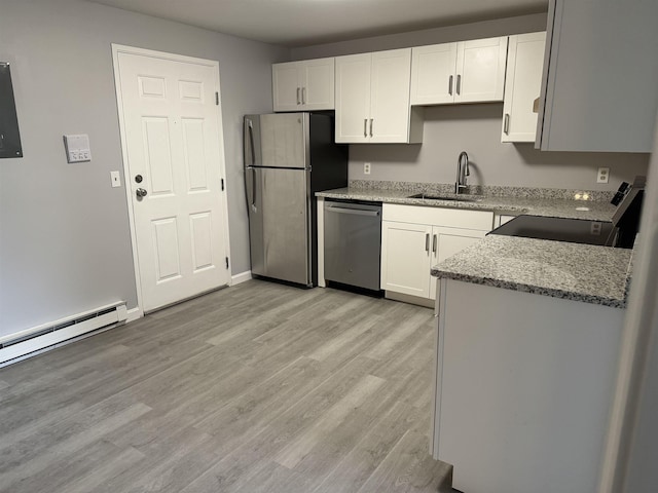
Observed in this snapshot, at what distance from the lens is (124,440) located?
7.02 feet

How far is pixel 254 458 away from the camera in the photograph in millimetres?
2014

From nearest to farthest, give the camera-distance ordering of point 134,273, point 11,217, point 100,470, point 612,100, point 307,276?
1. point 612,100
2. point 100,470
3. point 11,217
4. point 134,273
5. point 307,276

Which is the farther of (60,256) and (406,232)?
(406,232)

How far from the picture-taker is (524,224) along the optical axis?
8.59 feet

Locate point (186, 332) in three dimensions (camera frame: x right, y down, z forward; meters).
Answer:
(-1.04, 0.63, 3.34)

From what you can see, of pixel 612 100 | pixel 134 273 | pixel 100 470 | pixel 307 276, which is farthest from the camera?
pixel 307 276

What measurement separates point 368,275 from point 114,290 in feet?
6.67

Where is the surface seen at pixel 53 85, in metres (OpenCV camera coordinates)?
(-1.76, -1.03, 2.93)

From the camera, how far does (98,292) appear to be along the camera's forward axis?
11.0ft

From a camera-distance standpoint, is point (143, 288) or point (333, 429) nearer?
point (333, 429)

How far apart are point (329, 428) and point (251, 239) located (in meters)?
2.62

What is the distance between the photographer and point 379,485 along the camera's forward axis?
1.86 metres

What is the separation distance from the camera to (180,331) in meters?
3.36

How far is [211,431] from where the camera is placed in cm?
220

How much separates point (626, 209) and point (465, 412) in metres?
1.26

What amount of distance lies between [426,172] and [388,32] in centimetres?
126

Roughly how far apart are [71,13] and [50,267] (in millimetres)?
1657

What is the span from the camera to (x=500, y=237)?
84.0 inches

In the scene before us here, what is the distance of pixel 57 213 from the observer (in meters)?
3.02

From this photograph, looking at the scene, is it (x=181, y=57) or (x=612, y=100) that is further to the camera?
(x=181, y=57)

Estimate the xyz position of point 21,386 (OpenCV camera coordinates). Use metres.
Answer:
(-1.76, 0.80, 2.62)

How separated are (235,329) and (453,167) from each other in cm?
229
